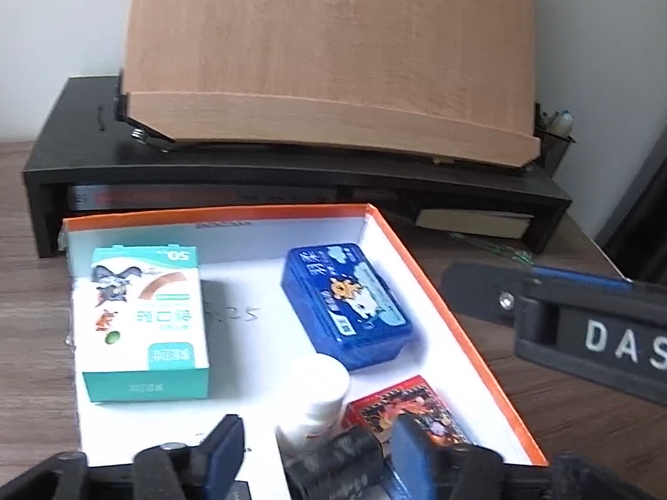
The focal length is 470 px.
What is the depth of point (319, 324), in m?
0.291
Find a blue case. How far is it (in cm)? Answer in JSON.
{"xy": [350, 315], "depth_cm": 29.1}
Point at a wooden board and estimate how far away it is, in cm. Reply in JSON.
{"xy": [343, 17], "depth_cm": 32.3}
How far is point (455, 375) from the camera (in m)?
0.287
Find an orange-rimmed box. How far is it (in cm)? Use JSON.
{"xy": [252, 329], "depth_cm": 30.7}
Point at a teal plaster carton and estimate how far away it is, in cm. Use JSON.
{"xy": [140, 340], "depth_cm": 24.2}
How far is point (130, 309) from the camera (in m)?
0.255
